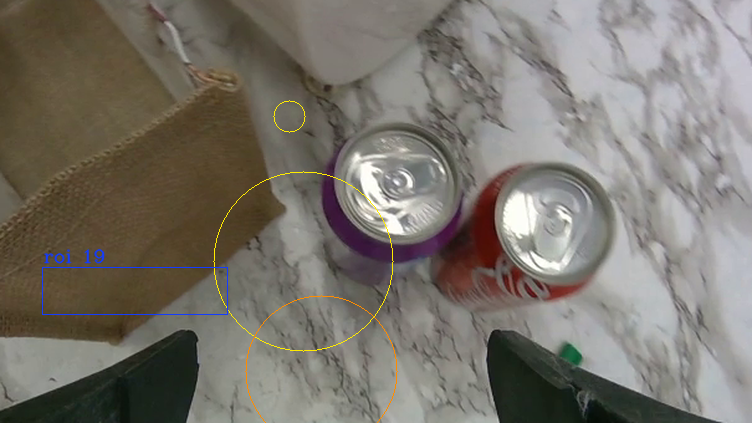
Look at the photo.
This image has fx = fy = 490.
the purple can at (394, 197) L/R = right
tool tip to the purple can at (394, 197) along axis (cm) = 7.8
